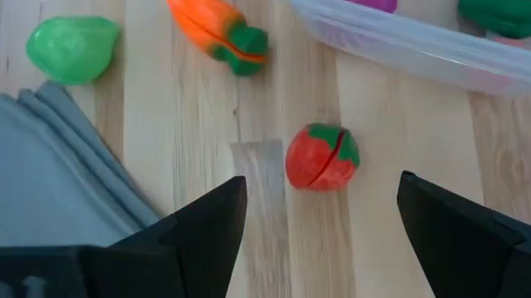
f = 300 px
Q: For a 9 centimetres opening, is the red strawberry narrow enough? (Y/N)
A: Y
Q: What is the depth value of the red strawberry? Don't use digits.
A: Seventeen centimetres
